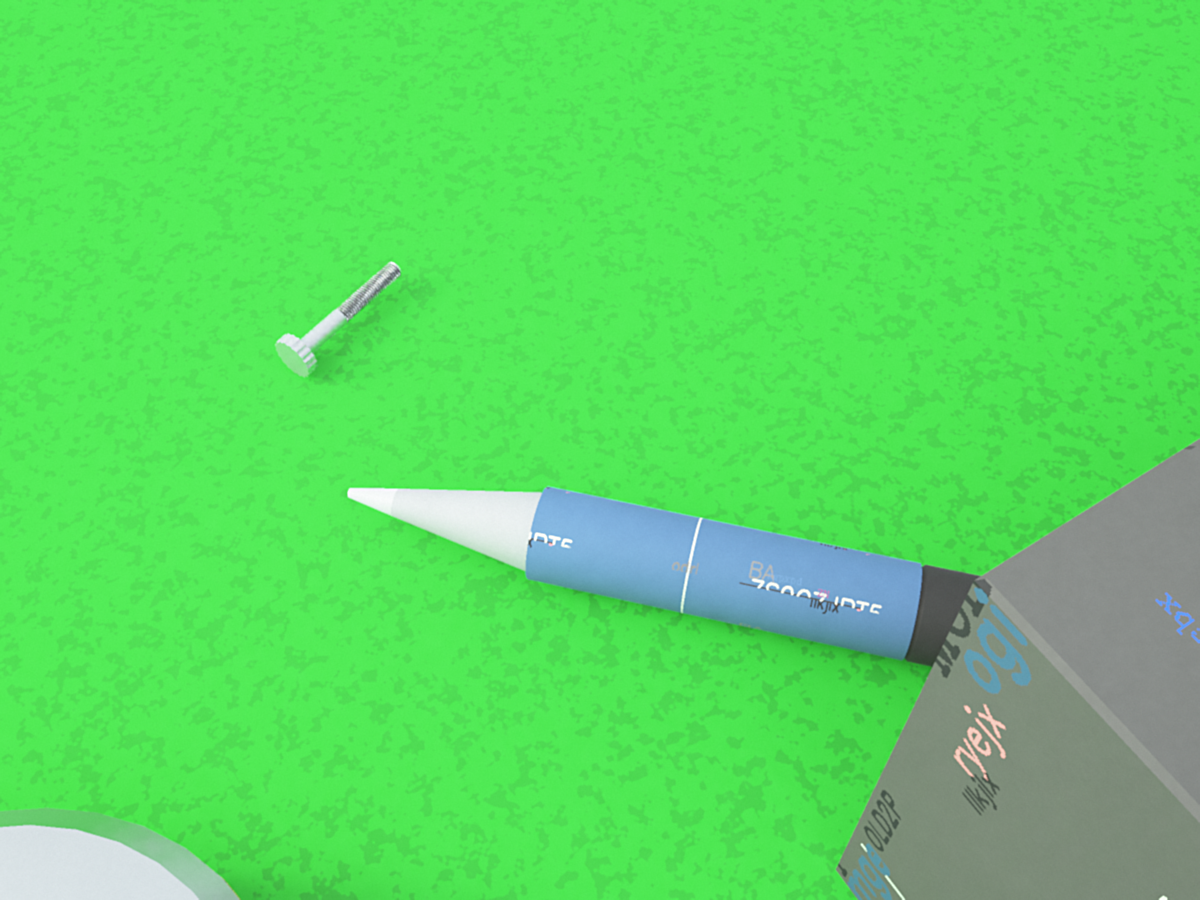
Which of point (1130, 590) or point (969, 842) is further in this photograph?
point (969, 842)

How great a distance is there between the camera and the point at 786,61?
335 millimetres

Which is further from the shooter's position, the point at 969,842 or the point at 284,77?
the point at 284,77

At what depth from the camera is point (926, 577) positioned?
8.90 inches

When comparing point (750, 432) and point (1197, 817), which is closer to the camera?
point (1197, 817)

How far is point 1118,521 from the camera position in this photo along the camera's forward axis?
138 mm

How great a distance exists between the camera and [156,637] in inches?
9.37

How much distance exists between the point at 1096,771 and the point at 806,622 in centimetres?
9.7

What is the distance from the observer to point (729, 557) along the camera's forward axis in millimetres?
228

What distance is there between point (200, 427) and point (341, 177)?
78 millimetres

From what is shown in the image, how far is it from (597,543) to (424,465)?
0.048m

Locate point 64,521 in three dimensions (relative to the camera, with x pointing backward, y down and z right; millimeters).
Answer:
(-253, 14, -105)

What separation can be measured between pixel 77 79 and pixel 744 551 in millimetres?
221

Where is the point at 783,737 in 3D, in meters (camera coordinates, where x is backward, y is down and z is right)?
(-0.227, 0.051, 0.032)

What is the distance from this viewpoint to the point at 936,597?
0.223 meters

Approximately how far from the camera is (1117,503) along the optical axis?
5.48 inches

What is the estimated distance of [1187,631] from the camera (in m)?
0.130
